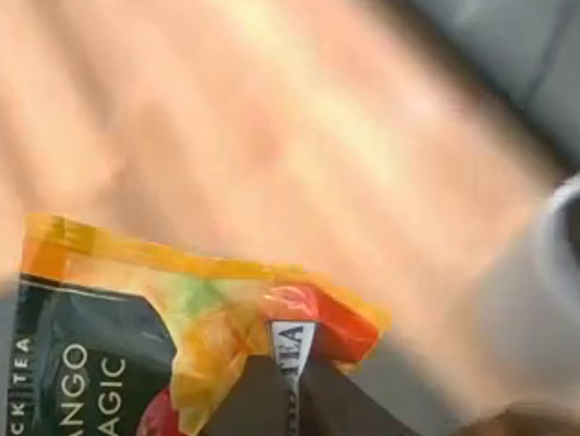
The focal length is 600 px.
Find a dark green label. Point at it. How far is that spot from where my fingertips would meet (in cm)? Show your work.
Where the fingertips would meet: at (282, 385), depth ≈ 10.9 cm
Dark green label: at (91, 342), depth ≈ 11.0 cm
Forward = object depth - fingertip depth = 11.0 - 10.9 = 0.1 cm
Right of the fingertips ≈ -3.5 cm
Down from the fingertips ≈ -0.8 cm
Distance = √(forward² + right² + down²) = √(0.1² + (-3.5)² + (-0.8)²) = 3.6 cm
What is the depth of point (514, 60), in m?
0.426
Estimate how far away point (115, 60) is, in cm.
40.6
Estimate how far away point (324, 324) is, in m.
0.109
